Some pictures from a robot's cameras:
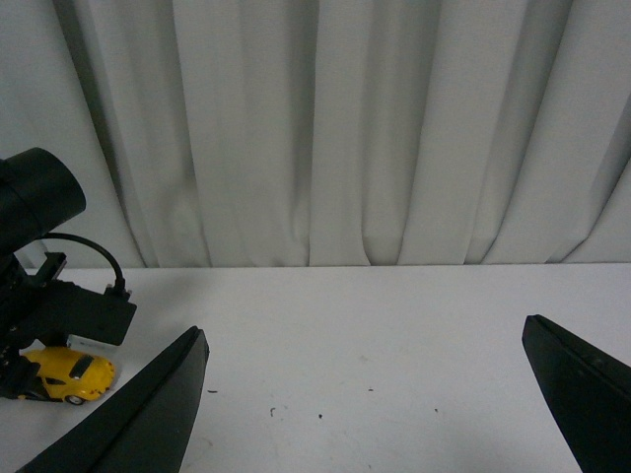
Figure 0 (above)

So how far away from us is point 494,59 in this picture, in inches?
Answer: about 14.9in
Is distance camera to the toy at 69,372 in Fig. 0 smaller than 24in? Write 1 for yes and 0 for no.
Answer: 1
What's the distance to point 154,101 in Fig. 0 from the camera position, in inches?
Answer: about 16.8in
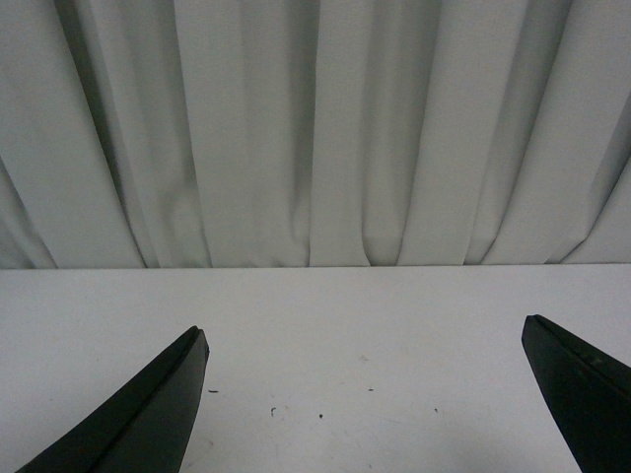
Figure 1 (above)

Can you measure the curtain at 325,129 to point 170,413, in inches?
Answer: about 14.8in
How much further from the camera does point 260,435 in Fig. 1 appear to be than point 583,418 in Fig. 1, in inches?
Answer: about 10.7in
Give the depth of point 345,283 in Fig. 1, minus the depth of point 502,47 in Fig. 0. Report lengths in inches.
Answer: 6.6in
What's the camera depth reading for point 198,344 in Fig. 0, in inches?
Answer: about 3.9in
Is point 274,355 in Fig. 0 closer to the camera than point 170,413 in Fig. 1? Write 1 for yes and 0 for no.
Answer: 0
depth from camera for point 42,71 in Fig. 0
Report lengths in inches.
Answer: about 15.9in
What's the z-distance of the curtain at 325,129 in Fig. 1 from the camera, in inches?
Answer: about 16.7in
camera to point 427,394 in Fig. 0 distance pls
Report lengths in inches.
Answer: about 15.1in
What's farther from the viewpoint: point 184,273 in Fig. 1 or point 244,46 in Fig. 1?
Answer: point 184,273 in Fig. 1
